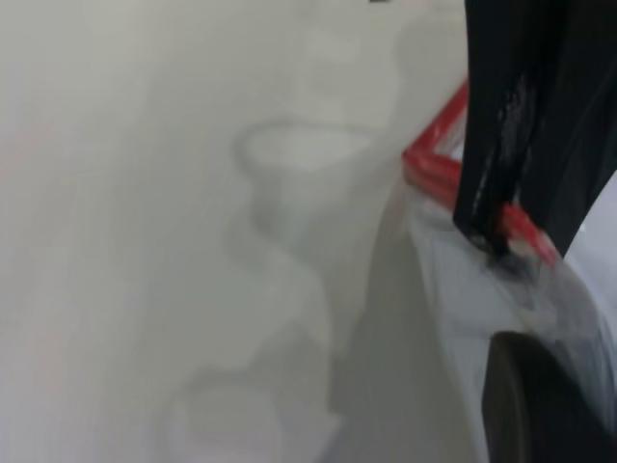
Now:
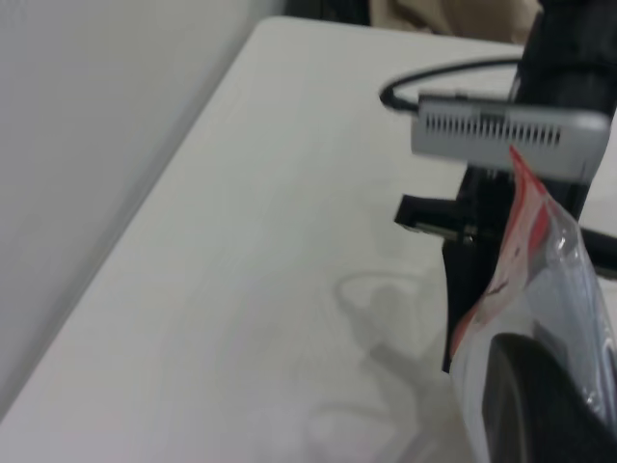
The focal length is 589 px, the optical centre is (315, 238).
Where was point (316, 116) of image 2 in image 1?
out of view
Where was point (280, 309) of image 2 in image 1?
[167, 124]
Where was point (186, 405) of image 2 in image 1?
[31, 250]
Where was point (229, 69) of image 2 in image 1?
out of view
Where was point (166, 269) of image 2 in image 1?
[4, 72]
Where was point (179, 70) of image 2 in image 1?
out of view
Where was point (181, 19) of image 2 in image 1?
out of view
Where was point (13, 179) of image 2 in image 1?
out of view
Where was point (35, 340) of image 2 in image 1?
out of view
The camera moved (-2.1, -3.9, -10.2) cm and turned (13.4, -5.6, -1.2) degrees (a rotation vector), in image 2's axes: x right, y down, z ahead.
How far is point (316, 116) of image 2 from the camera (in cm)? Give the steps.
Match in image 1: out of view, so can't triangulate
Depth by eye ≈ 61.8 cm
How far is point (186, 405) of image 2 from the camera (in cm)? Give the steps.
Match in image 1: (31, 250)
Lens distortion: small
With the camera's turn undone = (31, 250) rotated by (-13.4, 5.6, 1.2) degrees = (90, 382)
Disparity in x = 90 − 186 = -96 px
Pixels from centre = 90 − 315 = -225 px
Depth = (focal length × move right − pixels from centre × move ahead) / disparity = (589 × (-2.1) − (-225) × (-10.2)) / (-96) = (-1236.9 − 2295) / (-96) = -3531.9 / (-96) = 36.8 cm
